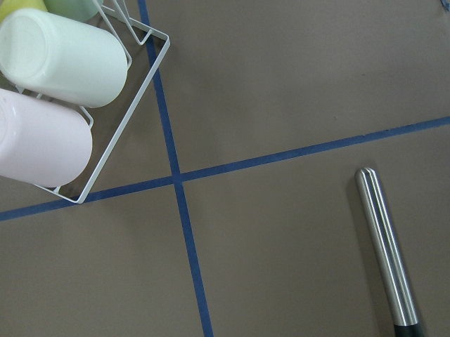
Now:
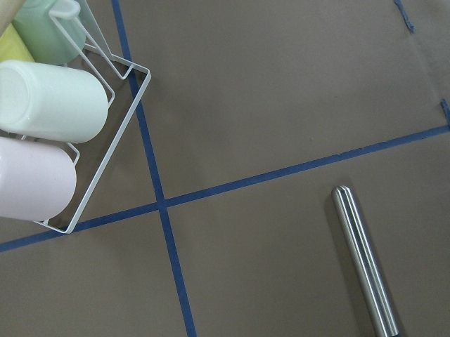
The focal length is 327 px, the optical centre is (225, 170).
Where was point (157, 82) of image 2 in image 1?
[176, 50]
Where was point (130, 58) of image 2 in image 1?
[148, 23]
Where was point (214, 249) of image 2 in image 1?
[230, 227]
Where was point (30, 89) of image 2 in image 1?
[48, 41]
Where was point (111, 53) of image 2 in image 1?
[129, 17]
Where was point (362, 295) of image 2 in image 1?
[381, 281]
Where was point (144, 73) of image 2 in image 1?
[162, 39]
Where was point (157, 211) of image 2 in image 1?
[173, 185]
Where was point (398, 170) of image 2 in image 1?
[425, 155]
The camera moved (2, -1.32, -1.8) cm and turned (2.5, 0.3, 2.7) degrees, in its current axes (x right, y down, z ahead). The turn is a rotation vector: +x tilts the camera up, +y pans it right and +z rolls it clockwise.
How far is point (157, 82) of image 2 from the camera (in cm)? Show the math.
Same point in image 1: (176, 50)
Lens distortion: small
With the camera's turn undone = (176, 50) rotated by (-2.5, -0.3, -2.7) degrees = (170, 68)
Parallax in y = 68 - 82 = -14 px
Pixels from centre = 68 - 170 = -102 px
Depth = (focal length · move down - pixels from centre · move ahead) / parallax = (327 · (-1.32) - (-102) · (-1.8)) / (-14) = (-431.64 - 183.6) / (-14) = -615.24 / (-14) = 43.9 cm
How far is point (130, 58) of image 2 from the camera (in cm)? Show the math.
Same point in image 1: (148, 23)
Lens distortion: small
With the camera's turn undone = (148, 23) rotated by (-2.5, -0.3, -2.7) degrees = (141, 43)
Parallax in y = 43 - 58 = -15 px
Pixels from centre = 43 - 170 = -127 px
Depth = (focal length · move down - pixels from centre · move ahead) / parallax = (327 · (-1.32) - (-127) · (-1.8)) / (-15) = (-431.64 - 228.6) / (-15) = -660.24 / (-15) = 44.0 cm
